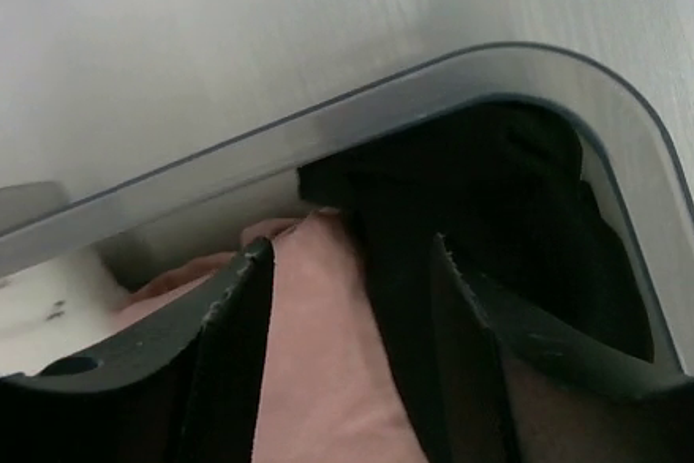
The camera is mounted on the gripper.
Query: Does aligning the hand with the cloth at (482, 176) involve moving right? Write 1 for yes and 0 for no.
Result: 1
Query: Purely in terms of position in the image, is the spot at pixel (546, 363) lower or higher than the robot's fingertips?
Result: The spot at pixel (546, 363) is lower in the image.
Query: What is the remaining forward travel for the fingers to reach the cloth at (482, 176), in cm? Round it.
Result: 5 cm in the pointing direction.
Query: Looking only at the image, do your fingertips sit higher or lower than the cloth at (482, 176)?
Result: In the image, the fingertips appear lower than the cloth at (482, 176).
